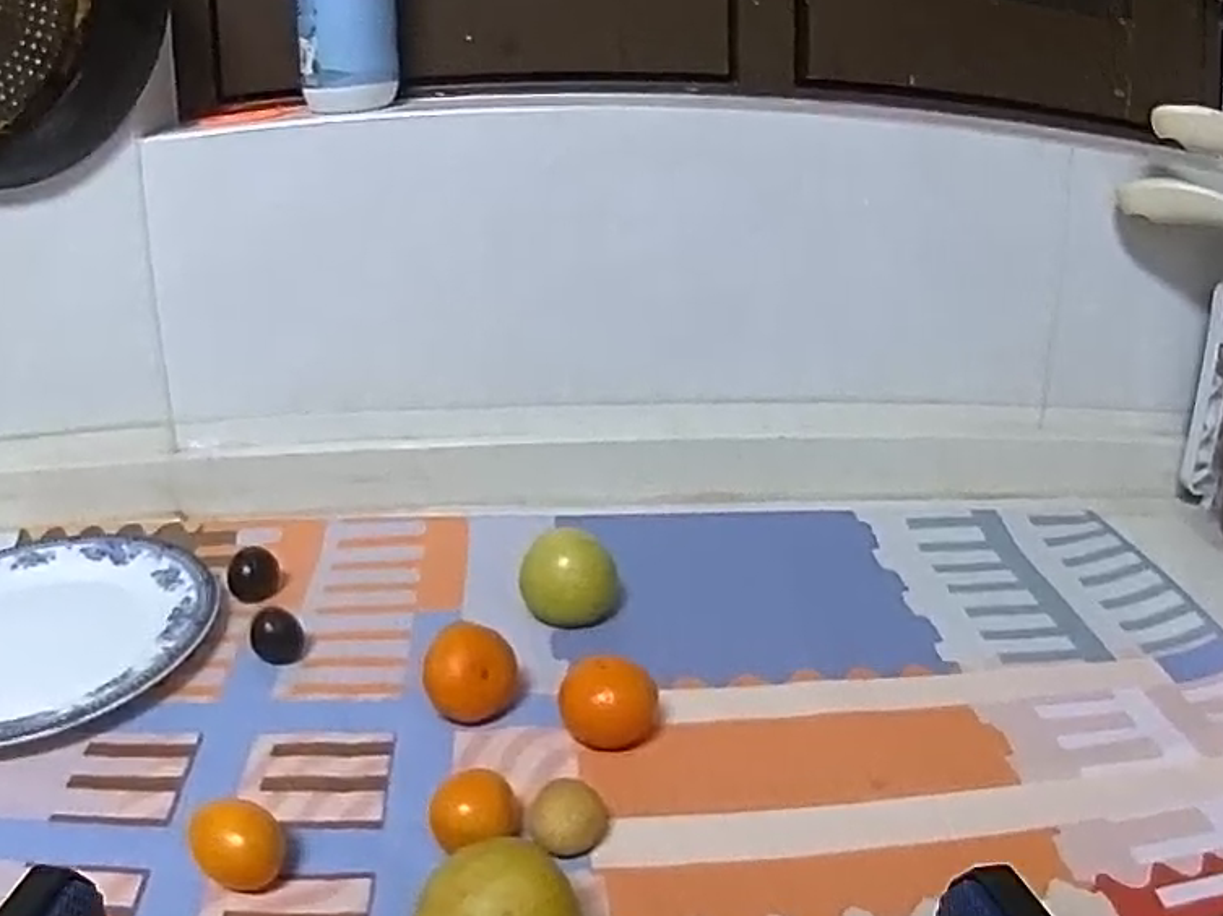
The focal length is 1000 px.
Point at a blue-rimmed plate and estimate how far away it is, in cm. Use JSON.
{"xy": [15, 647], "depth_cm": 48.2}
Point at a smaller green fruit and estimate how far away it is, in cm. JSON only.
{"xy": [566, 580], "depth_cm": 48.0}
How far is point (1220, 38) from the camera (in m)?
0.540
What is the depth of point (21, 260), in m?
0.558
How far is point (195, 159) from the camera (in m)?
0.536
